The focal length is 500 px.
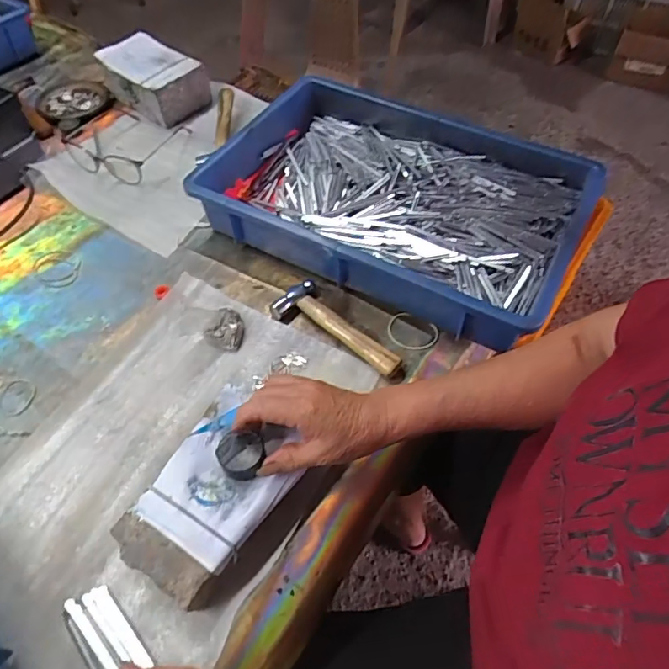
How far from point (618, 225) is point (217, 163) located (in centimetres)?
107.7

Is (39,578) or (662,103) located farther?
(662,103)

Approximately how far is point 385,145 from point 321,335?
0.946ft

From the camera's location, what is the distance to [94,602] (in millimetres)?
401

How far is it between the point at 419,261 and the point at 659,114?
1329mm

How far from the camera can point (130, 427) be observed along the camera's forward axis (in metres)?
0.483

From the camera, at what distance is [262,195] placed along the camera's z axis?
66.9 centimetres

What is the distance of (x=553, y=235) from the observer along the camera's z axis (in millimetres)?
568

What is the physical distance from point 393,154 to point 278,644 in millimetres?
561

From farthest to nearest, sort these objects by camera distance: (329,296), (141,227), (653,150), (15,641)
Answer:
(653,150) > (141,227) > (329,296) > (15,641)

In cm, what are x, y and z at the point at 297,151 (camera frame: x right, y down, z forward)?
(-5.1, -25.3, 69.7)

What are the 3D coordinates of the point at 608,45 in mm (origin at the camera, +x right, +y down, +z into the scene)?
(817, -862, 1495)

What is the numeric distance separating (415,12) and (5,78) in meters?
1.307

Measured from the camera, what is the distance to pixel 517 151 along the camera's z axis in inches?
24.44

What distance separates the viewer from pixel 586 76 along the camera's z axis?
1521mm

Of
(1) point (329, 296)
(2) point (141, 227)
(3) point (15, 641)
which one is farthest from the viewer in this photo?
(2) point (141, 227)

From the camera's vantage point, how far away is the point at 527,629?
0.298 m

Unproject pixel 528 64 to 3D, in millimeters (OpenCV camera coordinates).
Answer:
(583, -814, 1514)

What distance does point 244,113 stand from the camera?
0.778 m

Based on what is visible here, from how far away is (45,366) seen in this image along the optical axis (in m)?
0.532

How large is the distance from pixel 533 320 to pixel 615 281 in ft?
2.842

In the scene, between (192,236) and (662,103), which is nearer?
(192,236)

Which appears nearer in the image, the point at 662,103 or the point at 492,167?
the point at 492,167
